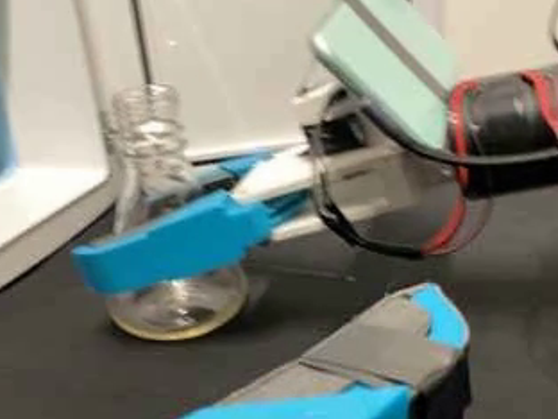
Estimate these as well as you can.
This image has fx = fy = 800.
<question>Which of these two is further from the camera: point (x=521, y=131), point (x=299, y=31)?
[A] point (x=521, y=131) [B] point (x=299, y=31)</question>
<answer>B</answer>
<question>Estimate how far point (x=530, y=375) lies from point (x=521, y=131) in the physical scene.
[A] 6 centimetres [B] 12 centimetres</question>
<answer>B</answer>
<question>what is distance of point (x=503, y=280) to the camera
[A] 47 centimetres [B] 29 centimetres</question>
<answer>A</answer>
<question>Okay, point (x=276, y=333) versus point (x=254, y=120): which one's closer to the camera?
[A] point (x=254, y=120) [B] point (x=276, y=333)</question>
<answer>B</answer>
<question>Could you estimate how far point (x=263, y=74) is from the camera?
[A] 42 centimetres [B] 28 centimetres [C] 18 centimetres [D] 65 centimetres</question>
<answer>D</answer>
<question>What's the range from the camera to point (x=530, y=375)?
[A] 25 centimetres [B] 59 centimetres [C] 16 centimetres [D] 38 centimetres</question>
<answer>D</answer>
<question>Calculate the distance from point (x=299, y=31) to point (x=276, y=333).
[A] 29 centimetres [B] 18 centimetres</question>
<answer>A</answer>
